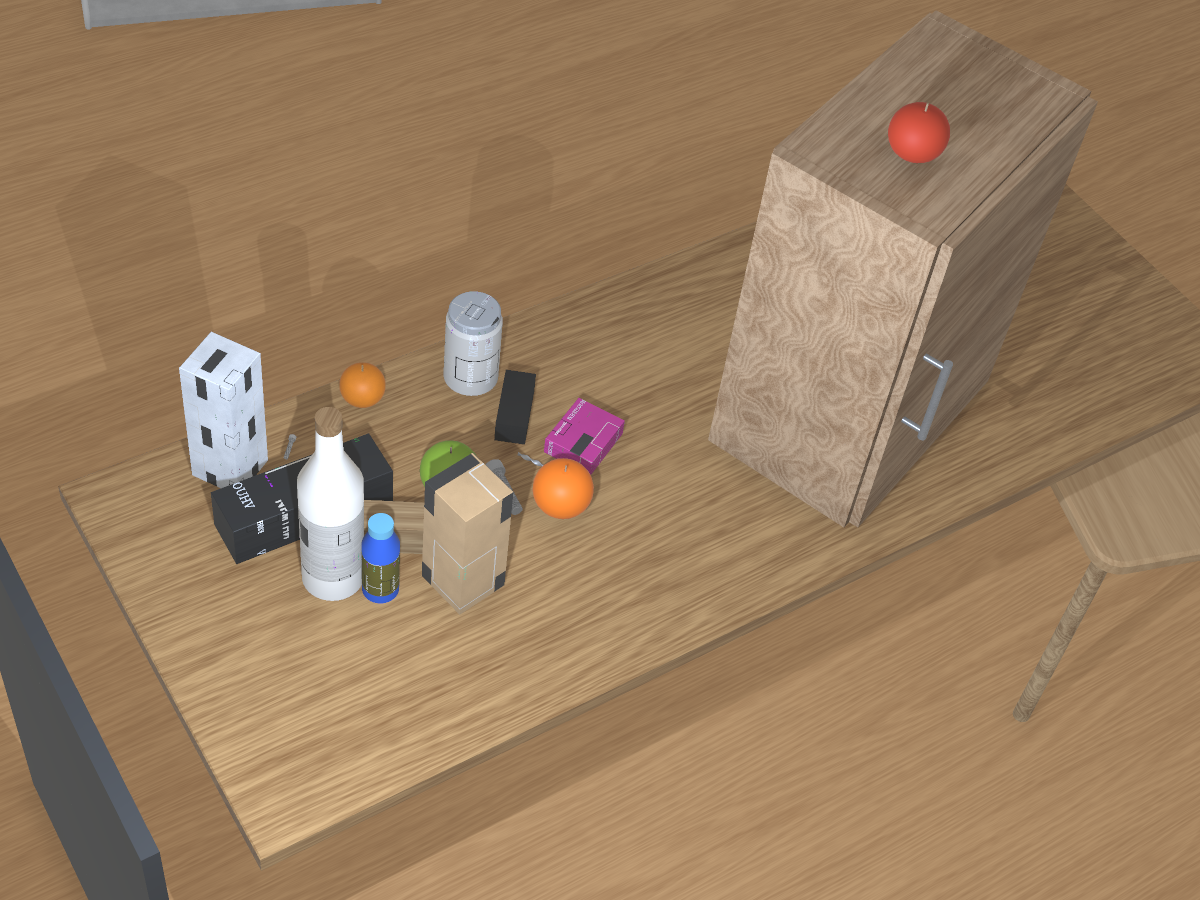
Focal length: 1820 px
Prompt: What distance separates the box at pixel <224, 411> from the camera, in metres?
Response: 2.17 metres

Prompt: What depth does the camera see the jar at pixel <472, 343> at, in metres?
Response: 2.35 metres

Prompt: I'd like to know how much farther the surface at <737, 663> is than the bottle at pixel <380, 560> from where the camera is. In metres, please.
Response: 0.86 metres

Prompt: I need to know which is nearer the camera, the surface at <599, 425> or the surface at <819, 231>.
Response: the surface at <819, 231>

